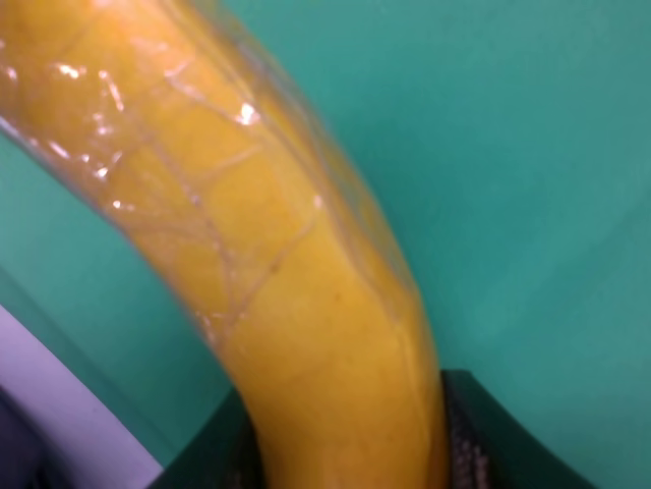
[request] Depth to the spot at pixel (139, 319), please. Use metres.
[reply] Its depth is about 0.311 metres.
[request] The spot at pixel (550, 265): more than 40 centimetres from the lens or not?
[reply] Nope.
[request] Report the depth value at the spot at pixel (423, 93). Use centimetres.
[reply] Depth: 28.3 centimetres.
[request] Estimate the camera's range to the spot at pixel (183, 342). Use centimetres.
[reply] It's roughly 31.1 centimetres from the lens.
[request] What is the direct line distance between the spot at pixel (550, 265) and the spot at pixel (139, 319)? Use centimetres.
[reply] ~20.2 centimetres
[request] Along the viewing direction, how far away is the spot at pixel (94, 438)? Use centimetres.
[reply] Maybe 32.4 centimetres.
